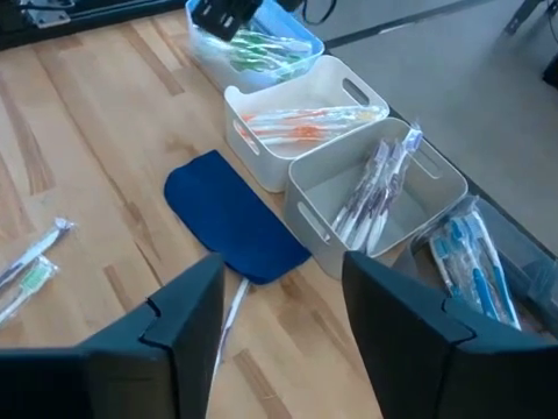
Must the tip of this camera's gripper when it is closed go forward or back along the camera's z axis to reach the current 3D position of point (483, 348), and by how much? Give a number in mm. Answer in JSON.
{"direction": "back", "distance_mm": 51}

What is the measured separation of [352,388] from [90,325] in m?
0.273

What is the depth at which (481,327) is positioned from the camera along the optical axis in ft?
0.216

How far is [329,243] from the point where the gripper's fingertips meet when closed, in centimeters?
30.5

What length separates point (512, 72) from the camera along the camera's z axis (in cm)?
238.1

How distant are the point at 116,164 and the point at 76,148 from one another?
0.197 feet

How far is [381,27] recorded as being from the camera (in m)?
2.384

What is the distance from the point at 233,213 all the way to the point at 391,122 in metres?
0.235

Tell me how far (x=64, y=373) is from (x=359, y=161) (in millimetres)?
532

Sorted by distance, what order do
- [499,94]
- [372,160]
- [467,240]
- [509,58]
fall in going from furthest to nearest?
[509,58] > [499,94] > [372,160] > [467,240]

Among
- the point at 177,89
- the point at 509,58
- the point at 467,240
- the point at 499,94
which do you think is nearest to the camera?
the point at 467,240

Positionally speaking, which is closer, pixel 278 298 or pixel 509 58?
pixel 278 298

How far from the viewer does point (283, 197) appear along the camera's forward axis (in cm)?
49.8

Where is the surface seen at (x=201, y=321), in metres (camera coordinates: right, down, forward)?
(-0.016, 0.023, 0.076)

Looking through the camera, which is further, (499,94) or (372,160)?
(499,94)

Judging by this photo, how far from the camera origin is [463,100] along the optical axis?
213.5cm

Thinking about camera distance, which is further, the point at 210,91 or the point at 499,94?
the point at 499,94

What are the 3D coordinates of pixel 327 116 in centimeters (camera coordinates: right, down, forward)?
(6.3, -12.3, 50.6)

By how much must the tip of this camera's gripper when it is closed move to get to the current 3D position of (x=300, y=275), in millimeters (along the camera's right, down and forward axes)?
(21, 59, 335)

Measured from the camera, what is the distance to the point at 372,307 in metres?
0.087

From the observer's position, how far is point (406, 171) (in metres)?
0.525

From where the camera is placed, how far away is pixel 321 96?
583 millimetres

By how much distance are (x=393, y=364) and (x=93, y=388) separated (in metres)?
0.061

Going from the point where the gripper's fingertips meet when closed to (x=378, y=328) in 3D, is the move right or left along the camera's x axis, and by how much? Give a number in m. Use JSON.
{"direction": "right", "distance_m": 0.018}

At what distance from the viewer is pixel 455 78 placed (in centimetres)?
223.6

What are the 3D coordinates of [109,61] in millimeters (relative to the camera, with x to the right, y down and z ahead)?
(-266, -234, 575)

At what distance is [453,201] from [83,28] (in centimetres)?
61.9
